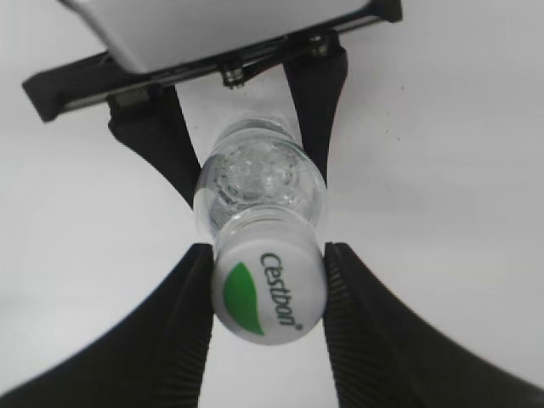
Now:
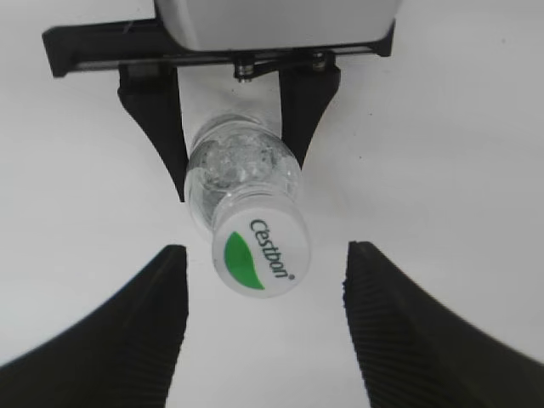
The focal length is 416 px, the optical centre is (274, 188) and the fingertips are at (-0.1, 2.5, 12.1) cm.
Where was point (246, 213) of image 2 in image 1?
[250, 245]
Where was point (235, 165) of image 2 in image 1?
[247, 180]
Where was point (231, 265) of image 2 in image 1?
[230, 304]
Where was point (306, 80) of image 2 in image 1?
[309, 71]
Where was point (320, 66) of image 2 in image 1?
[322, 51]
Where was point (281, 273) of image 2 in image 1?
[288, 320]
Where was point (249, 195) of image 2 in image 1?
[256, 220]
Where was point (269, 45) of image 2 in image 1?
[237, 45]
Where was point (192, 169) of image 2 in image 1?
[198, 191]
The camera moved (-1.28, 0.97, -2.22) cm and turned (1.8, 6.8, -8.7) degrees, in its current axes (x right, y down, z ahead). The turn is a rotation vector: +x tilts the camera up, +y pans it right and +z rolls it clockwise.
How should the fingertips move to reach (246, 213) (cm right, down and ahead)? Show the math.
Same point in image 1: (250, 245)
Lens distortion: small
With the camera's turn undone = (250, 245) rotated by (-1.8, -6.8, 8.7) degrees = (190, 251)
Shift in x = 190 − 246 = -56 px
Pixels from centre = 190 − 274 = -84 px
Depth = (focal length × move right − pixels from centre × move ahead) ÷ shift = (416 × (-1.28) − (-84) × (-2.22)) ÷ (-56) = (-532.48 − 186.48) ÷ (-56) = -718.96 ÷ (-56) = 12.8 cm
Right of the camera = (x − centre x) × depth ÷ focal length = (246 − 274) × 12.8 ÷ 416 = -0.9 cm
Down from the camera = (y − centre y) × depth ÷ focal length = (213 − 188) × 12.8 ÷ 416 = 0.8 cm
From the fingertips = (right, down, depth) − fingertips = (-0.9, 0.8, 12.8) − (-0.1, 2.5, 12.1) = (-0.8, -1.7, 0.7) cm
Between the fingers? maybe
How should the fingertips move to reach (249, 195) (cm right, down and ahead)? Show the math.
Same point in image 1: (256, 220)
Lens distortion: small
With the camera's turn undone = (256, 220) rotated by (-1.8, -6.8, 8.7) degrees = (200, 227)
Shift in x = 200 − 249 = -49 px
Pixels from centre = 200 − 274 = -74 px
Depth = (focal length × move right − pixels from centre × move ahead) ÷ shift = (416 × (-1.28) − (-74) × (-2.22)) ÷ (-49) = (-532.48 − 164.28) ÷ (-49) = -696.76 ÷ (-49) = 14.2 cm
Right of the camera = (x − centre x) × depth ÷ focal length = (249 − 274) × 14.2 ÷ 416 = -0.9 cm
Down from the camera = (y − centre y) × depth ÷ focal length = (195 − 188) × 14.2 ÷ 416 = 0.2 cm
From the fingertips = (right, down, depth) − fingertips = (-0.9, 0.2, 14.2) − (-0.1, 2.5, 12.1) = (-0.8, -2.3, 2.1) cm
Between the fingers? no
